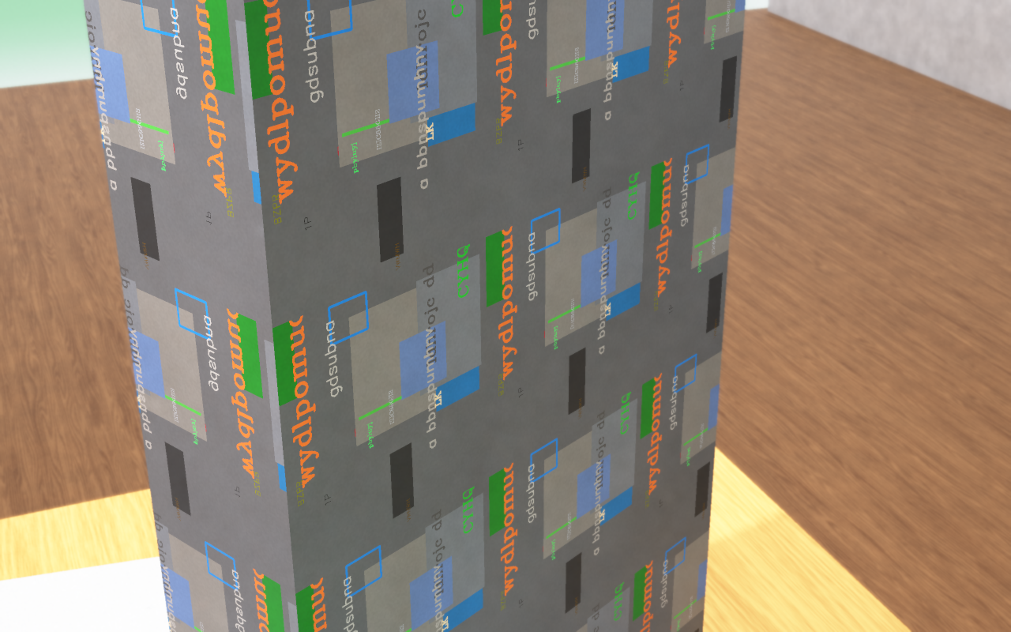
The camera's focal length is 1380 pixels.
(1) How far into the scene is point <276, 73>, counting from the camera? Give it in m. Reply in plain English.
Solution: Depth: 0.283 m.
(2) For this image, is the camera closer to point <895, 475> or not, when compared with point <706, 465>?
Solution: No
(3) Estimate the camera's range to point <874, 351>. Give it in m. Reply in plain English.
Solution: Its depth is about 2.792 m.
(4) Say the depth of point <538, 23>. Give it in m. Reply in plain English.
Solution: Close to 0.341 m.
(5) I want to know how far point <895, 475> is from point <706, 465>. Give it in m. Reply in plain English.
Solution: Best guess: 1.995 m.
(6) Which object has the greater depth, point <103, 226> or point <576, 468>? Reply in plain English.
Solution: Point <103, 226>, by depth.
